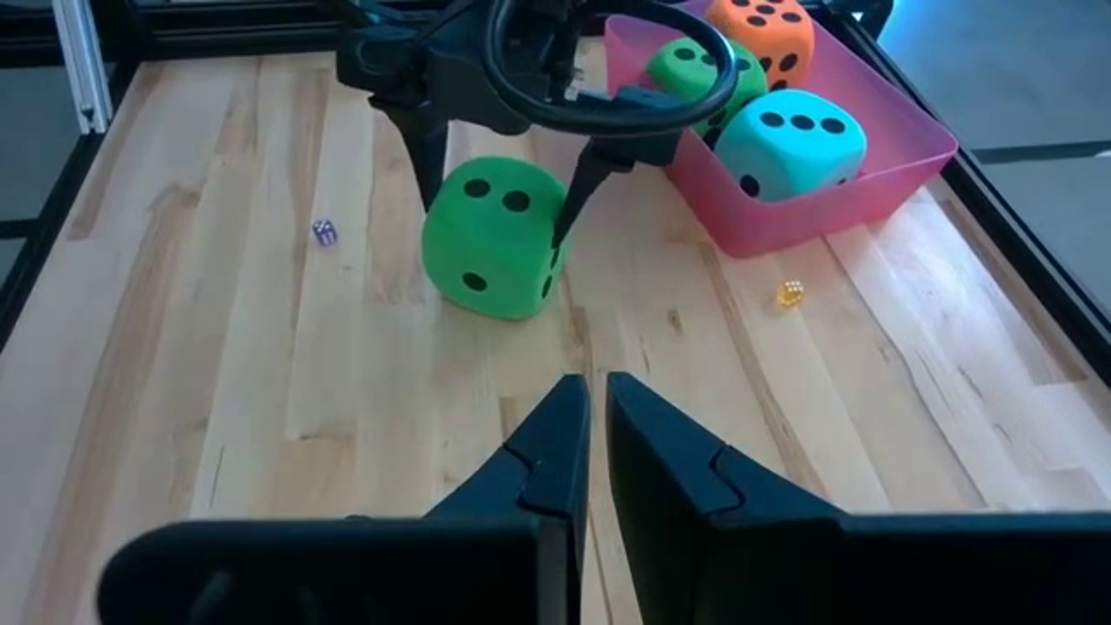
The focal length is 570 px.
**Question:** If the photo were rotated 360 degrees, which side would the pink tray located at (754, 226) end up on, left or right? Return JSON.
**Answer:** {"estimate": "right"}

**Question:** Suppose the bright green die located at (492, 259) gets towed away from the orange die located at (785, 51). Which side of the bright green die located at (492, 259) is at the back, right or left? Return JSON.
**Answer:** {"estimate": "right"}

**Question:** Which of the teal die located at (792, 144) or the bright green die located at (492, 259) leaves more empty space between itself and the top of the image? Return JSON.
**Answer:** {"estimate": "the bright green die"}

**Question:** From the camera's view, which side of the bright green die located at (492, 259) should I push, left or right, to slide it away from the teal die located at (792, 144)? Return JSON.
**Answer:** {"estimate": "right"}

